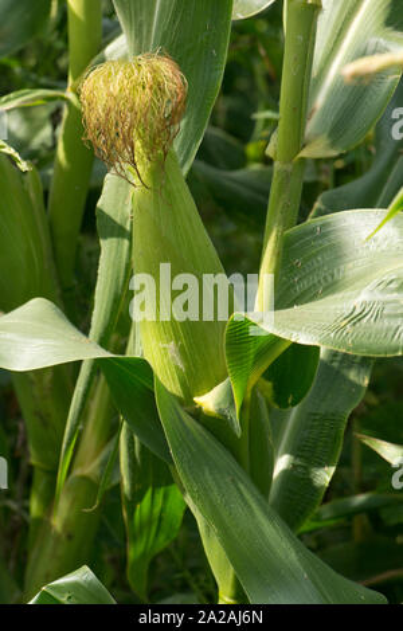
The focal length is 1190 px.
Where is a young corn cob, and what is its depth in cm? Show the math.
Position in the image: (159, 212)
Edge pixels: (124, 62), (199, 395)
Apparent span = √((199 - 124)² + (395 - 62)²) = 341 px
Actual span ≈ 26.8 cm
Distance from the camera = focal length × actual span / apparent span = 1190 × 26.8 / 341 = 93.5 cm
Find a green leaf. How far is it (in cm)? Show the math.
Position in the image: (102, 298)
Edge pixels: (57, 494), (124, 180)
Apparent span = √((124 - 57)² + (494 - 180)²) = 321 px
Actual span ≈ 28.5 cm
Distance from the camera = focal length × actual span / apparent span = 1190 × 28.5 / 321 = 105.7 cm
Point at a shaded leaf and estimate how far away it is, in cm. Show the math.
Position in the image: (247, 520)
Edge pixels: (156, 385), (317, 600)
Apparent span = √((317 - 156)² + (600 - 385)²) = 269 px
Actual span ≈ 20.4 cm
Distance from the camera = focal length × actual span / apparent span = 1190 × 20.4 / 269 = 90.2 cm
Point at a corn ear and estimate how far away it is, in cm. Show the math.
Position in the image: (187, 255)
Edge pixels: (160, 161), (192, 398)
Apparent span = √((192 - 160)² + (398 - 161)²) = 239 px
Actual span ≈ 18.9 cm
Distance from the camera = focal length × actual span / apparent span = 1190 × 18.9 / 239 = 94.1 cm
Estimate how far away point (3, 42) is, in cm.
129.3
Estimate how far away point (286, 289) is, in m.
0.976
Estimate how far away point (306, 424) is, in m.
1.115
